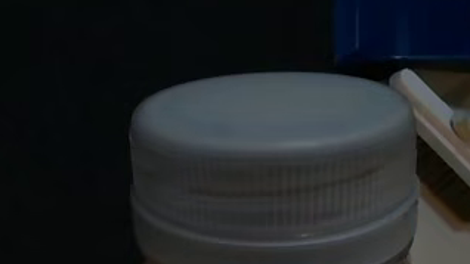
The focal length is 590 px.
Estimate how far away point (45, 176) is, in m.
0.36
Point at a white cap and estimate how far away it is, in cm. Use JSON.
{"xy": [269, 174], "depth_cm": 5.8}
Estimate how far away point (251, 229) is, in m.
0.06
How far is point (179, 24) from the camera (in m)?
0.40
